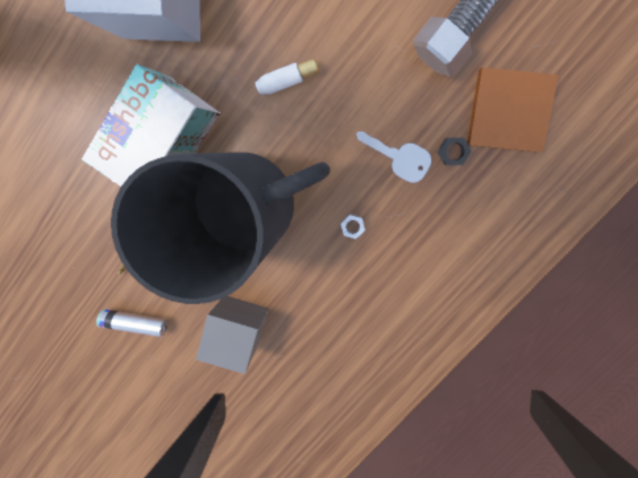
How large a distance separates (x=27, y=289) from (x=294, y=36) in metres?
0.29

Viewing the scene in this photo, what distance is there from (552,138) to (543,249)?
0.08 metres

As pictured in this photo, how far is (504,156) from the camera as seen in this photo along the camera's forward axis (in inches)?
10.56

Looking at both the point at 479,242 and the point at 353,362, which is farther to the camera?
the point at 353,362

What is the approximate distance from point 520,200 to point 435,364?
0.480ft

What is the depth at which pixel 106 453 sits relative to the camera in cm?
36.0

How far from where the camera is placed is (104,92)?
28.5 cm

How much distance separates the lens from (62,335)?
33.6 centimetres

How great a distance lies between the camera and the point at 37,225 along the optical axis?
1.032 feet

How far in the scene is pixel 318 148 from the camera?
11.01 inches

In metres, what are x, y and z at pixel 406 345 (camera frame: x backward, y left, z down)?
(-0.310, -0.073, 0.086)

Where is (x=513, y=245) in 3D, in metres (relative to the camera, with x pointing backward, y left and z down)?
(-0.283, -0.150, 0.005)

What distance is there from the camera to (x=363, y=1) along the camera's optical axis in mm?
254

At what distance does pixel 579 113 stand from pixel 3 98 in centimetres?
41.7

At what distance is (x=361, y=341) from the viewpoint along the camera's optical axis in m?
0.31
